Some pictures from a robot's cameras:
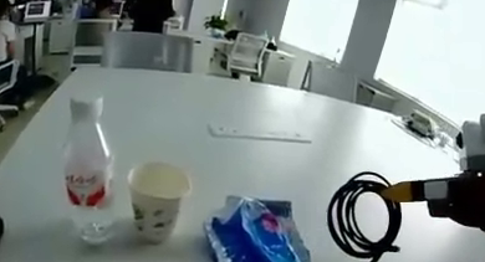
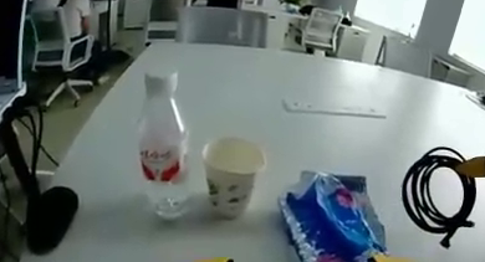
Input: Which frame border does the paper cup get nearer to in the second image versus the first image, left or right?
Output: right
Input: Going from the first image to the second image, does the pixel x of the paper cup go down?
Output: no
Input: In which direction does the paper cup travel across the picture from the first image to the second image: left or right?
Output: right
